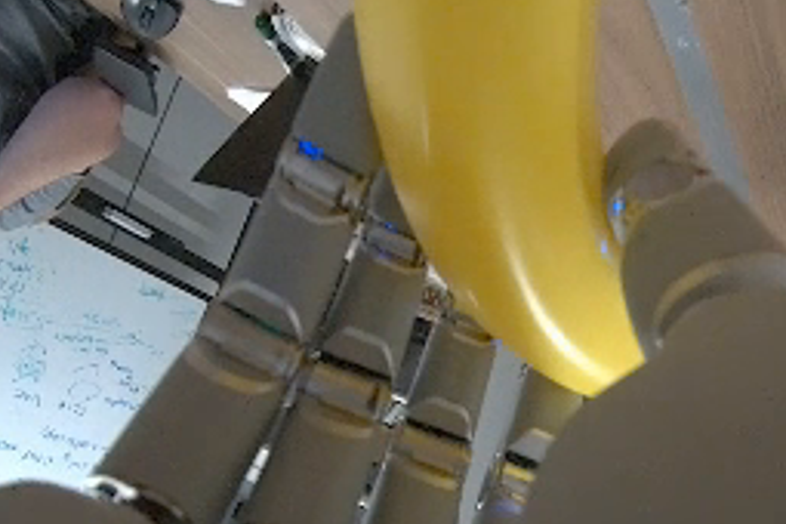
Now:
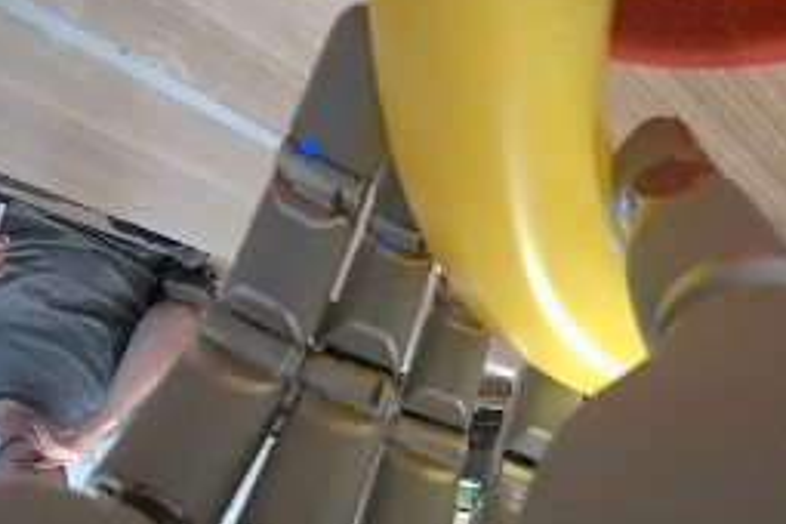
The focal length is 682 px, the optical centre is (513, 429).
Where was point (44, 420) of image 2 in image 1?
out of view
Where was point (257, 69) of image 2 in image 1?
out of view
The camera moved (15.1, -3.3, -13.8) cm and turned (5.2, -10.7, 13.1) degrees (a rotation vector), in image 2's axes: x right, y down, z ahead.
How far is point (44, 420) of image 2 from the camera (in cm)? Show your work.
In image 1: out of view, so can't triangulate
Estimated depth ≈ 138.7 cm
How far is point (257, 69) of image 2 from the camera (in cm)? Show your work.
In image 1: out of view, so can't triangulate
Estimated depth ≈ 30.3 cm
